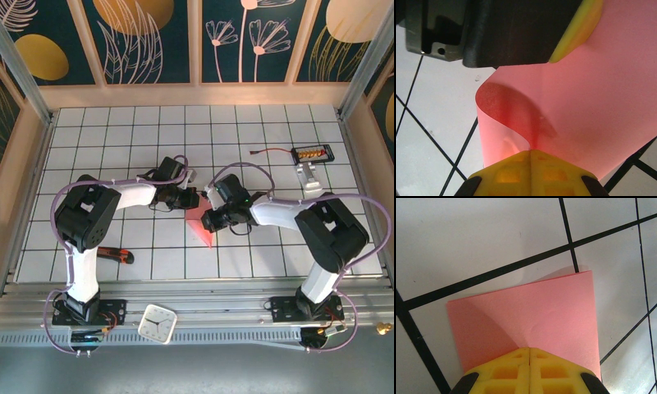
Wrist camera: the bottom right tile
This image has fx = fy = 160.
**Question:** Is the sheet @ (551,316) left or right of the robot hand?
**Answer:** right

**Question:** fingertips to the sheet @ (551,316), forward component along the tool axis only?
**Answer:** ~15 millimeters

